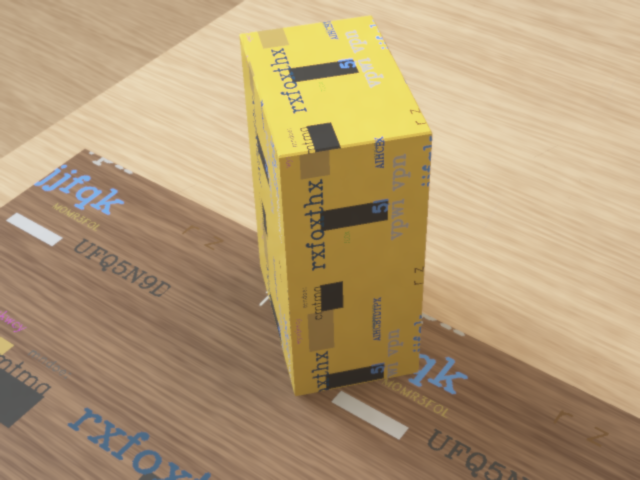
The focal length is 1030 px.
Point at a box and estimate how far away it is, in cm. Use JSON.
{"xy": [338, 199], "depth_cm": 42.0}
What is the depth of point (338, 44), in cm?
45.6
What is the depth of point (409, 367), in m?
0.502
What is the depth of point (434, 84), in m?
0.693
